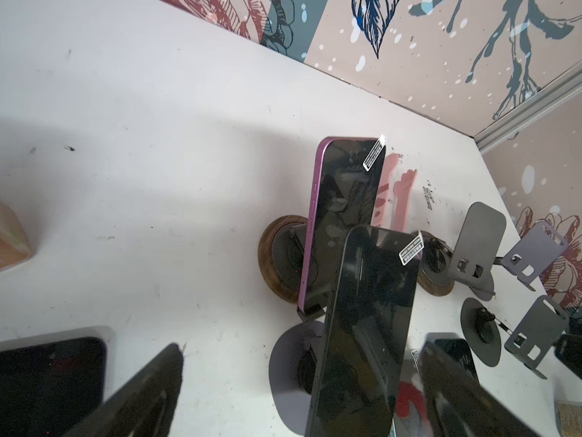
Guess how far the spot at pixel x=465, y=265 is from the lens. Answer in a sentence. It's about 304 mm away.
distance camera the spot at pixel x=456, y=383
Answer in a sentence. That's 72 mm.
Does the spot at pixel x=214, y=280 fall at a range of less than 100 mm from the camera? True or false? false
the camera and the spot at pixel x=555, y=266 less than 200 mm apart? True or false? false
Of the spot at pixel x=83, y=338 and the spot at pixel x=306, y=357, which sits deeper in the scene? Answer in a sentence. The spot at pixel x=306, y=357 is the more distant one.
